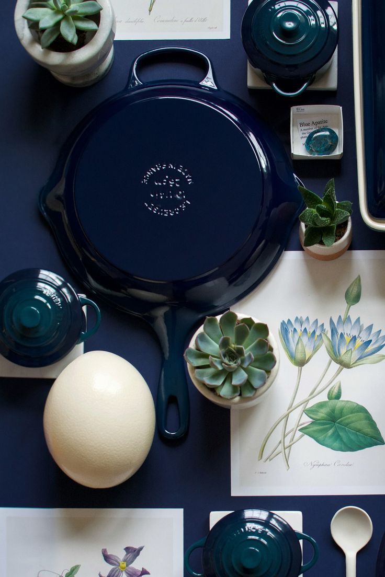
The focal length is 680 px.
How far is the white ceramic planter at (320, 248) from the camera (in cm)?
102.5
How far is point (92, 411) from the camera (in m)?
0.941
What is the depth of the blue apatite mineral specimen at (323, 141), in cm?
105.5
